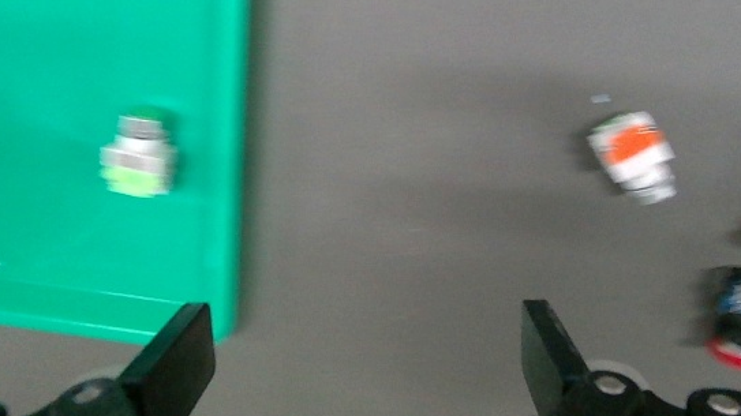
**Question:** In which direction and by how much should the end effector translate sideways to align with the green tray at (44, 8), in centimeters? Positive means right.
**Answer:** -24.7

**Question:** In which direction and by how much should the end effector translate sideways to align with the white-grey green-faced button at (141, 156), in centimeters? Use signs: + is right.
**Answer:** -17.8

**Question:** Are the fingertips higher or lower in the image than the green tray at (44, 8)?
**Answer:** lower

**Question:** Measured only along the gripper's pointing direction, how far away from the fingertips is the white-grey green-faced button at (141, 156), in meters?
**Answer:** 0.217

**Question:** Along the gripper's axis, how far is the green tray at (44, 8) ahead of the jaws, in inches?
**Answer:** 8.8

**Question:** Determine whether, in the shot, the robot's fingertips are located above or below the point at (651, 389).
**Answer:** above

